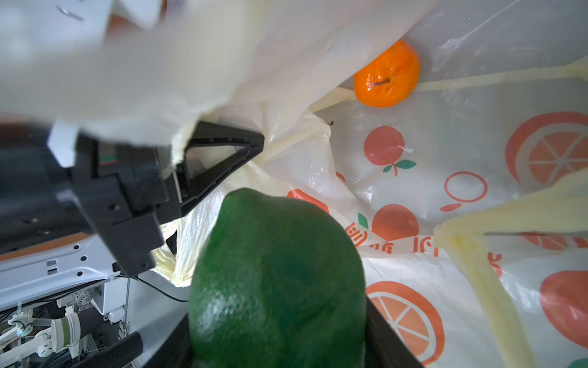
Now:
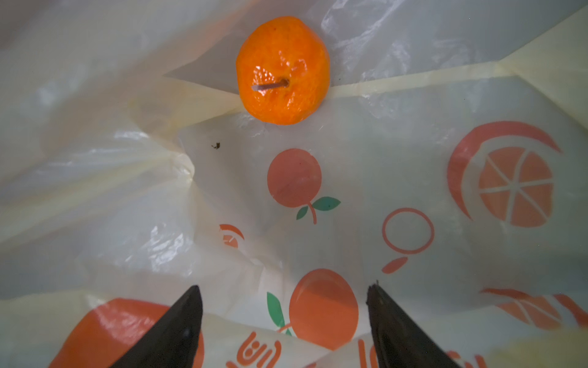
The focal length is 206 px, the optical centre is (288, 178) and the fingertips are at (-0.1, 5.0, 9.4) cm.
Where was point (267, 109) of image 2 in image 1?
[373, 97]
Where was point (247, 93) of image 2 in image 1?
[361, 88]
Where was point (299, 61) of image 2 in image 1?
[399, 67]
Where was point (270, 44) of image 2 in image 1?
[381, 58]
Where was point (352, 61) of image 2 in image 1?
[438, 65]
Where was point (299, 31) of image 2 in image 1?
[401, 48]
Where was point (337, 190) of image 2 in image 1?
[415, 156]
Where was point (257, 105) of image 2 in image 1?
[366, 96]
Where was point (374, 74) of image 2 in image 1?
[455, 74]
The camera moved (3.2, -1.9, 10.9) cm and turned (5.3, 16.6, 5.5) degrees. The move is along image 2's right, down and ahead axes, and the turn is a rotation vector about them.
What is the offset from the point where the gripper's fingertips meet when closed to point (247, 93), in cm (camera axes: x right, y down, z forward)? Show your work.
In image 1: (361, 88)
Lens distortion: small
Without the rotation = (361, 88) rotated by (-5.3, -16.6, -5.5) degrees = (290, 111)
Disparity in x = 290 - 247 = 43 px
Pixels from centre = 290 - 288 = 2 px
Depth = (focal length * move right - pixels from centre * move ahead) / disparity = (206 * 3.2 - 2 * 10.9) / 43 = (659.2 - 21.8) / 43 = 637.4 / 43 = 14.8 cm
Right of the camera ~ -2.9 cm
Down from the camera ~ -5.7 cm
Offset = (right, down, depth) - fingertips = (-2.9, -5.7, 14.8) - (-0.1, 5.0, 9.4) = (-2.8, -10.7, 5.4) cm
Between the fingers? no
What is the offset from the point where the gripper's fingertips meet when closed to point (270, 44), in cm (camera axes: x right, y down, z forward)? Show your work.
In image 1: (381, 58)
Lens distortion: small, but non-square pixels can throw off triangulation
Depth ~ 12.9 cm
Right of the camera ~ -1.1 cm
Down from the camera ~ -7.8 cm
Offset = (right, down, depth) - fingertips = (-1.1, -7.8, 12.9) - (-0.1, 5.0, 9.4) = (-1.0, -12.8, 3.5) cm
Between the fingers? no
